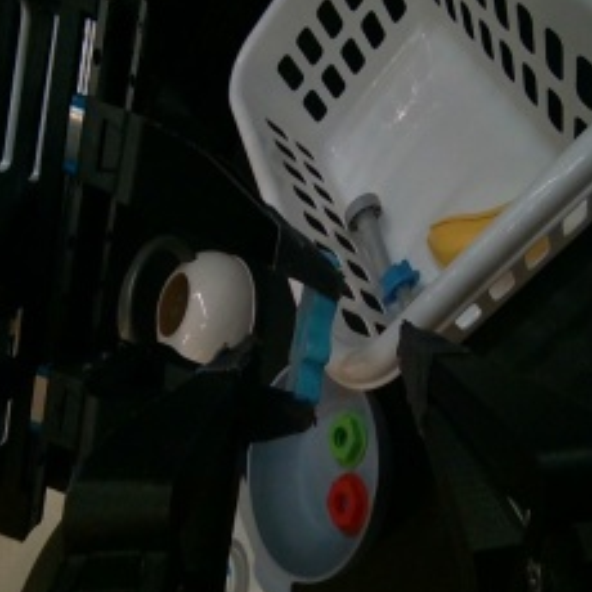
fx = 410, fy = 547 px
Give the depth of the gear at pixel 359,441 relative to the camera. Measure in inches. About 12.3 inches from the camera.
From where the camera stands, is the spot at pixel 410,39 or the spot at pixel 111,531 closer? The spot at pixel 111,531, I think.
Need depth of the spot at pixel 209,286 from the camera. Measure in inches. Around 16.5 inches.
